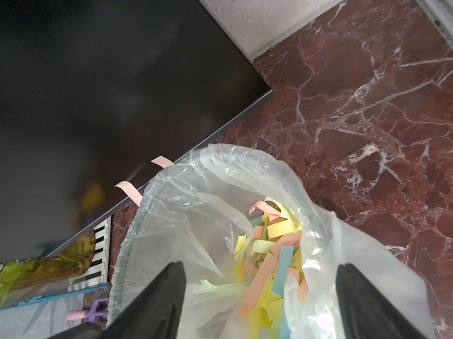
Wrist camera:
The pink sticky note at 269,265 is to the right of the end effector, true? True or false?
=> True
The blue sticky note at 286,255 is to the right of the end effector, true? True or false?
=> True
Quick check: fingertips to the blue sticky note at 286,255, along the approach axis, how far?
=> Around 17.0 cm
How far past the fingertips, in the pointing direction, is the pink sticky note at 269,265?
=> Around 16.7 cm
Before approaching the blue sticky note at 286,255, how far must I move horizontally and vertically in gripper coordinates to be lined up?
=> Right by 4.1 cm; down by 20.3 cm
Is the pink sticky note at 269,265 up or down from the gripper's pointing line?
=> Down
